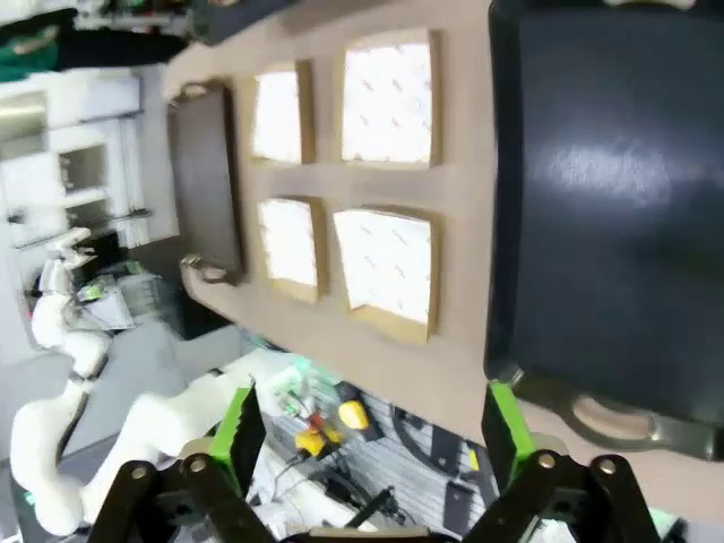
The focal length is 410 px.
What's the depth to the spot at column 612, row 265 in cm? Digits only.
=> 31.0
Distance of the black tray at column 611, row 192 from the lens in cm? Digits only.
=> 29.4
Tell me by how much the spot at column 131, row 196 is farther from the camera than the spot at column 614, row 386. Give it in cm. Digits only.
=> 321.5
